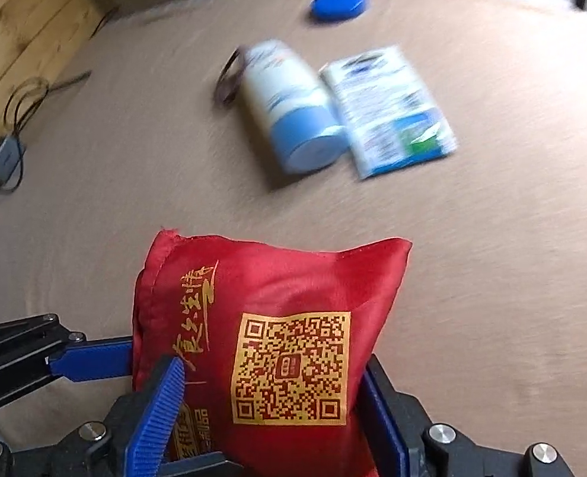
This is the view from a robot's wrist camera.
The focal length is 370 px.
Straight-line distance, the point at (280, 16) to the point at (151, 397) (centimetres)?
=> 37.2 centimetres.
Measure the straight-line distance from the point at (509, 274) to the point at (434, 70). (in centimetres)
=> 15.8 centimetres.
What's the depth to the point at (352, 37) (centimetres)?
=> 28.1 centimetres.
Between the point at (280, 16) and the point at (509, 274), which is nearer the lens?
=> The point at (509, 274).
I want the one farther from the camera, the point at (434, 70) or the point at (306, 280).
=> The point at (434, 70).
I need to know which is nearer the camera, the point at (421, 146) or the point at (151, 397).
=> The point at (151, 397).
